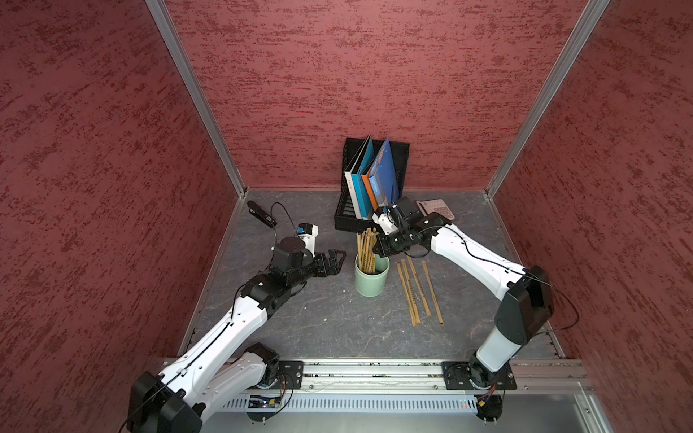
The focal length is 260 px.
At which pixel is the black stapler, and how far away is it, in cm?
(255, 210), 110.9 cm
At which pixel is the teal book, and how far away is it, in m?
(361, 197), 0.924 m
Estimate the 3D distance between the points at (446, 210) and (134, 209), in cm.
106.8
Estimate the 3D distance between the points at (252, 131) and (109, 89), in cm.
45.7
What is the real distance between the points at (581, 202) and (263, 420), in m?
1.087
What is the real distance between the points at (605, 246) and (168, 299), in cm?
125.4
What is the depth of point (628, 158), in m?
0.646
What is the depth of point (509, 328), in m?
0.482
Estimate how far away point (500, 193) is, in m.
1.202
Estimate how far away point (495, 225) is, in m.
1.139
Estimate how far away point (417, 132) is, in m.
1.019
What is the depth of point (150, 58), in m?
0.714
